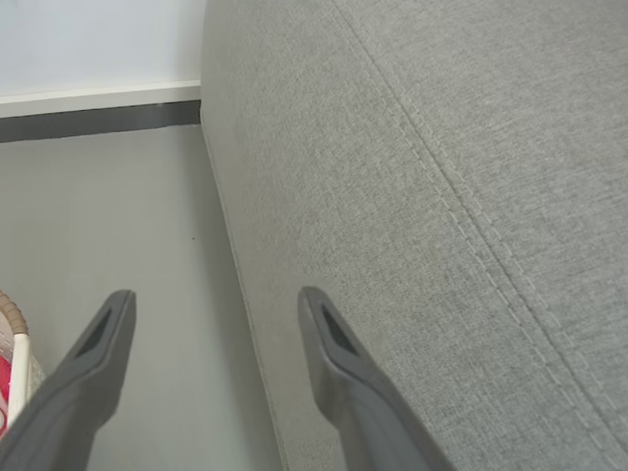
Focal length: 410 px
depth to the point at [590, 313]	13cm
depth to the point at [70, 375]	7cm
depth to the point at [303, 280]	22cm
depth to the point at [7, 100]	46cm
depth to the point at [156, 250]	46cm
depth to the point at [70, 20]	43cm
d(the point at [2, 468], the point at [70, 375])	2cm
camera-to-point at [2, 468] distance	5cm
